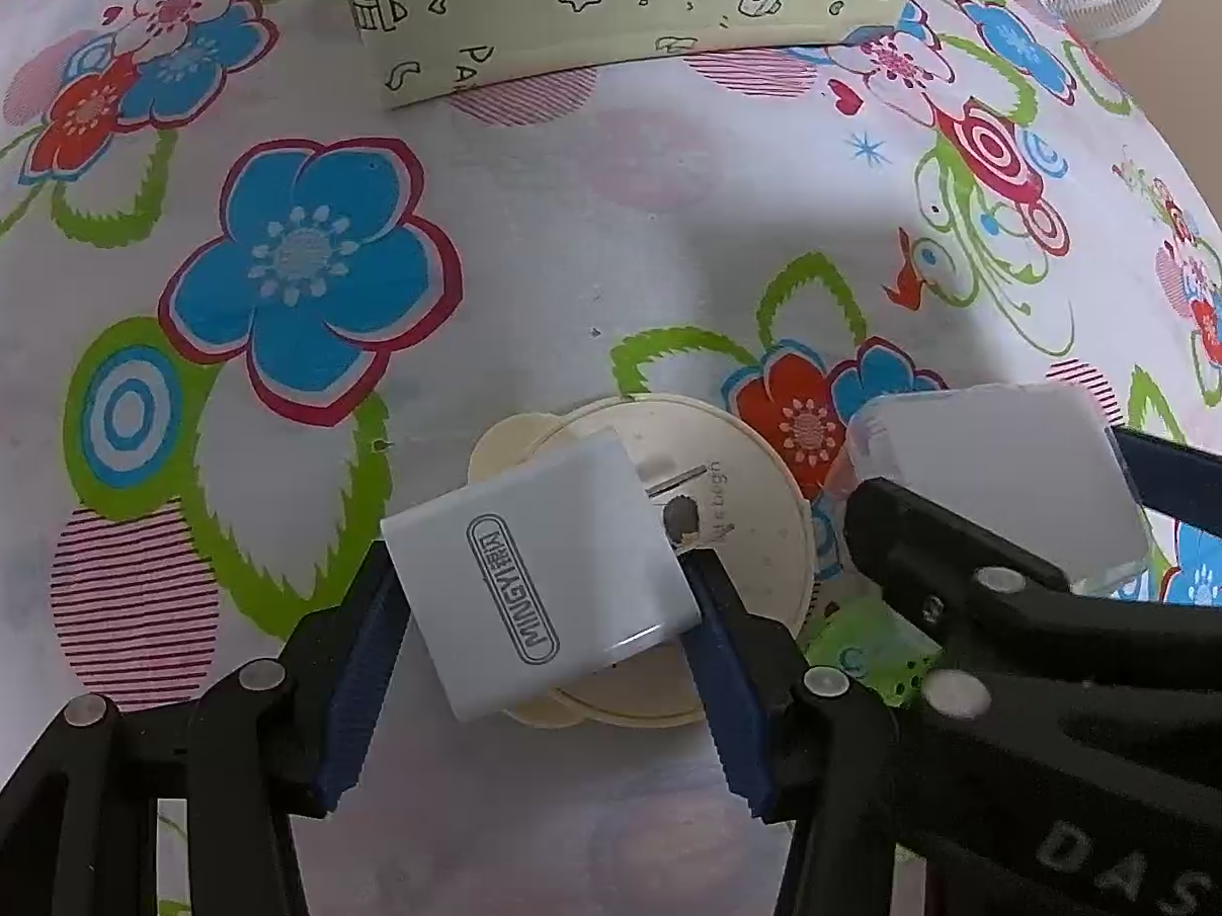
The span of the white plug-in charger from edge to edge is four centimetres.
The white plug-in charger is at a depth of ten centimetres.
